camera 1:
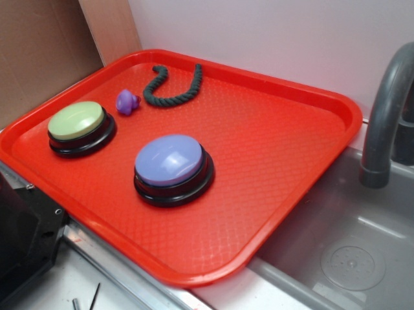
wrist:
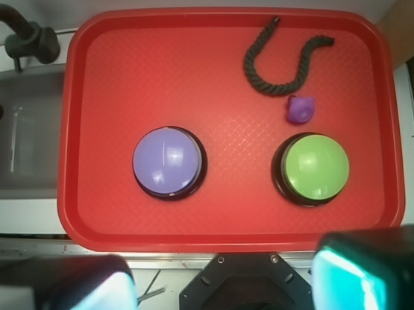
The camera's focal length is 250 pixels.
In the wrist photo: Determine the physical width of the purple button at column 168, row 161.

Around 0.077 m

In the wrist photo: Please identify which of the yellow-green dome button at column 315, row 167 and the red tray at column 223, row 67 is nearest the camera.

The yellow-green dome button

